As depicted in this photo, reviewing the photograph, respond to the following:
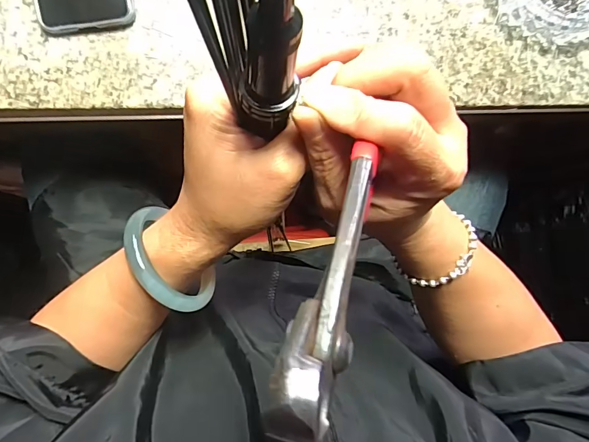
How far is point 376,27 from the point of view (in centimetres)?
34.8

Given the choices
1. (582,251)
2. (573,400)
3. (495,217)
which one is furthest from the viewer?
(582,251)

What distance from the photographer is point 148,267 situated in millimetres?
219

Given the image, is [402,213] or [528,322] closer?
[402,213]

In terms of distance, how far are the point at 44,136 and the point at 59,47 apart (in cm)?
15.7

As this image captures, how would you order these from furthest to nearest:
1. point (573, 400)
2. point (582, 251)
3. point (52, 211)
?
point (582, 251) > point (52, 211) > point (573, 400)

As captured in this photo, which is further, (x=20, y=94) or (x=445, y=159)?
(x=20, y=94)

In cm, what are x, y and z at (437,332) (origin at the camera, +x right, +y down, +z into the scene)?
(10.5, 8.1, 30.8)

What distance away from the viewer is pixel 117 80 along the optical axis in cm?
32.0

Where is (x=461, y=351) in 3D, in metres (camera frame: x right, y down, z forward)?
(0.119, 0.092, 0.301)

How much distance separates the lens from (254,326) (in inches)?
12.64

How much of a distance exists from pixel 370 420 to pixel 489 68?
0.308 meters

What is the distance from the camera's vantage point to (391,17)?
34.9 cm

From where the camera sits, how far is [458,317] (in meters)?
0.284

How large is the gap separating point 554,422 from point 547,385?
0.027 m

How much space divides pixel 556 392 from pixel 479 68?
0.262m

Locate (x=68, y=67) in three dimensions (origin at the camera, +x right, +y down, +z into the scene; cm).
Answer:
(-18.6, -12.7, 31.5)

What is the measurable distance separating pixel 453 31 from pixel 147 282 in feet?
1.090

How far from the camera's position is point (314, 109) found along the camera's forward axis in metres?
0.160

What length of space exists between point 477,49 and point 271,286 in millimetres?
293

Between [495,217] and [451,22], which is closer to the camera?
[451,22]

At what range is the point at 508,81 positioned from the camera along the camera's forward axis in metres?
0.361

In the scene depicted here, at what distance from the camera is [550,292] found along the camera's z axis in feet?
3.397
